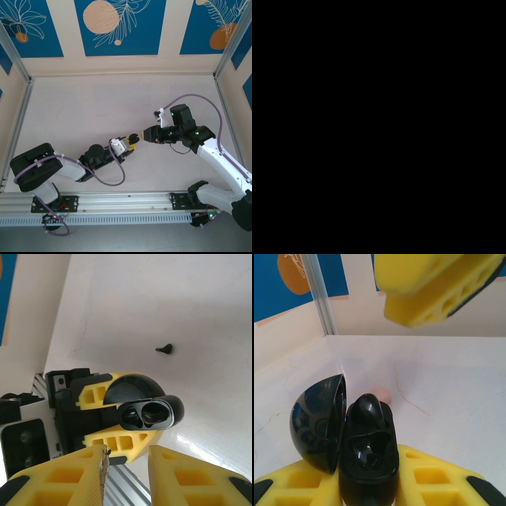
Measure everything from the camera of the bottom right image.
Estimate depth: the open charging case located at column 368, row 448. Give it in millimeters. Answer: 76 millimeters
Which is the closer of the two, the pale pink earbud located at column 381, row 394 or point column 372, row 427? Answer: Point column 372, row 427
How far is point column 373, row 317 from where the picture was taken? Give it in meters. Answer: 0.714 meters
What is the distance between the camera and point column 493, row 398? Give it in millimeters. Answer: 329 millimeters
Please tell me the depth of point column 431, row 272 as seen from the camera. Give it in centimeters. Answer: 6.9 centimeters
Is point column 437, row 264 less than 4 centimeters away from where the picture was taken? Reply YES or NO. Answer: NO
